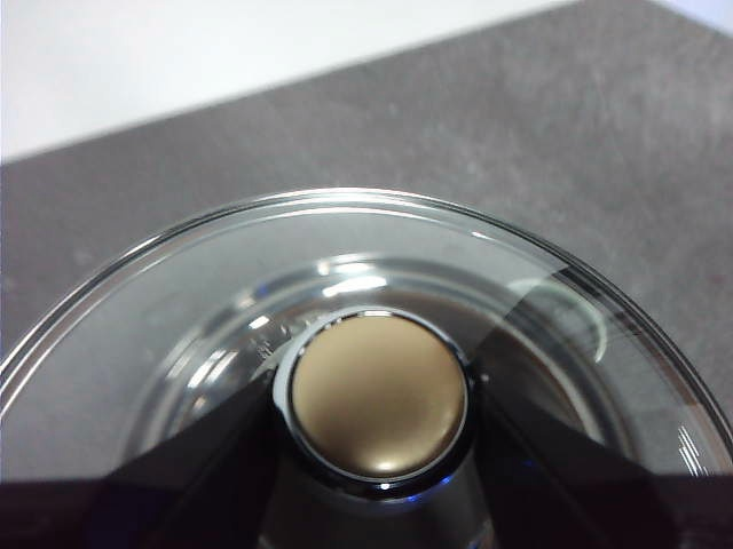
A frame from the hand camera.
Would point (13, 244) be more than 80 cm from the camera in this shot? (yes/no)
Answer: no
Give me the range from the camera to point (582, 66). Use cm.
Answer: approximately 70.3 cm
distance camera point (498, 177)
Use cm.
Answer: approximately 56.0 cm
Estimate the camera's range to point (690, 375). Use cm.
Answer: approximately 16.4 cm
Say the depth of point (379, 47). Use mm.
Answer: approximately 719 mm
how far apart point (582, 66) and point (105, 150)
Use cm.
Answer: approximately 61.0 cm
